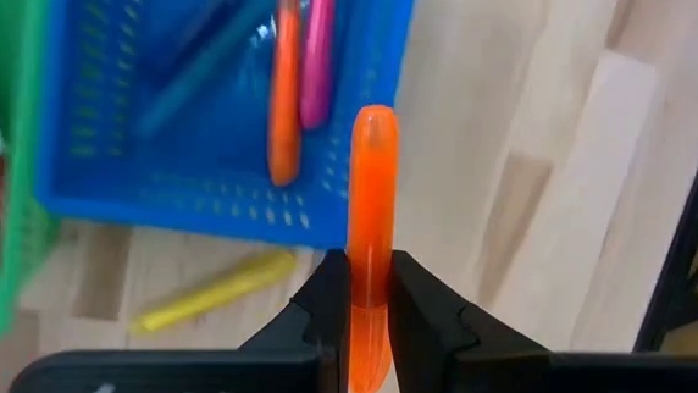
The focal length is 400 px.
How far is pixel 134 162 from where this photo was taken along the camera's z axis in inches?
6.97

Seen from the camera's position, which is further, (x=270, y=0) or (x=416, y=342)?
(x=270, y=0)

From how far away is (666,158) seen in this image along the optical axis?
253 millimetres

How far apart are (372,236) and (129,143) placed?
0.447 ft

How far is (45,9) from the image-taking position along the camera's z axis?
11.6cm

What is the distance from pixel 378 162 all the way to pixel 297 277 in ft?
0.419

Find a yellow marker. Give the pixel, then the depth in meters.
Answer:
(215, 289), 0.191 meters

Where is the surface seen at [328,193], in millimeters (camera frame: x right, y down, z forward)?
(-10, -1, 189)

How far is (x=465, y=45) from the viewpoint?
0.700 feet

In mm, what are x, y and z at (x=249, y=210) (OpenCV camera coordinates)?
(-40, 6, 159)

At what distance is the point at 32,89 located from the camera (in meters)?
0.123

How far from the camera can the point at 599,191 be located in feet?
0.808

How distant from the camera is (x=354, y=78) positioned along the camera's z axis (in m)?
0.175

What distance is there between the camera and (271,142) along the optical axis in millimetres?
184

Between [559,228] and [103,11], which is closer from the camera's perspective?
[103,11]

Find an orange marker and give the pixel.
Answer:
[370, 237]

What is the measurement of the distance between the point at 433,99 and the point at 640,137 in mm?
139

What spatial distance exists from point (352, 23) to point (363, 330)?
142mm

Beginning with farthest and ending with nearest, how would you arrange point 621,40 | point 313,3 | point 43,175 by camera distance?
1. point 621,40
2. point 313,3
3. point 43,175
